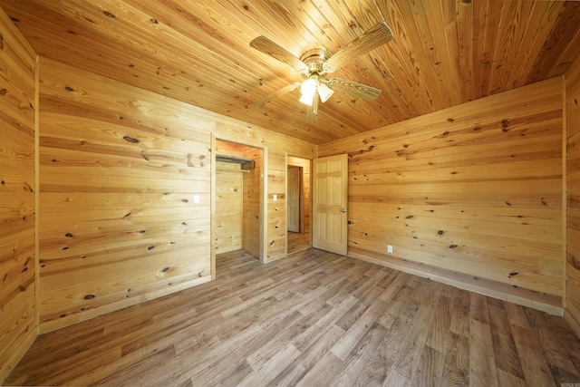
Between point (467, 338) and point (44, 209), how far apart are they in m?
3.93

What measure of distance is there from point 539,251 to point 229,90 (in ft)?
12.7

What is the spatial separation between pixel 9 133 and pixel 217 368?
2.28 meters

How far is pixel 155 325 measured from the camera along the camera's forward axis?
68.1 inches

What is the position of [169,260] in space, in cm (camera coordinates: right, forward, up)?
(-153, 228, -85)

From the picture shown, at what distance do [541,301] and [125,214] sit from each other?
463 centimetres

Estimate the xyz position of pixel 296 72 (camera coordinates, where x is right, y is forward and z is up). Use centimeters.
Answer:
(7, 175, 118)

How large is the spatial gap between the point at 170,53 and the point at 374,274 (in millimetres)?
3632

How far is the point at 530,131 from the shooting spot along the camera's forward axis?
202cm

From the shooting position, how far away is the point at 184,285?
237 centimetres

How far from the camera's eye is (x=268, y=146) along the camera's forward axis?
3299mm

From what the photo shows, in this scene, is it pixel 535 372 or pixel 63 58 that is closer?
pixel 535 372

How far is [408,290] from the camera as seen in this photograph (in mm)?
2348

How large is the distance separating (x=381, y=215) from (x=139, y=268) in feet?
11.7

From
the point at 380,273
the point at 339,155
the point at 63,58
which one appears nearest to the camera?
the point at 63,58

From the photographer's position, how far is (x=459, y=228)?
243 centimetres

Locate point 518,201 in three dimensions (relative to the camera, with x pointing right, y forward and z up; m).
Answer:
(2.64, 2.07, -0.09)

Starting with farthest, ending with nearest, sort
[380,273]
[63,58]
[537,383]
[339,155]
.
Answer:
[339,155]
[380,273]
[63,58]
[537,383]

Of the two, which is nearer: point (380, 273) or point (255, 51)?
point (255, 51)

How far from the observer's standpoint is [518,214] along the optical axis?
81.4 inches

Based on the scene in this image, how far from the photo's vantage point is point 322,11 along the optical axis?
1.19 meters

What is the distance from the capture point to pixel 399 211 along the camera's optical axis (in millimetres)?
2977

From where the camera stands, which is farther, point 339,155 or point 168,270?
point 339,155
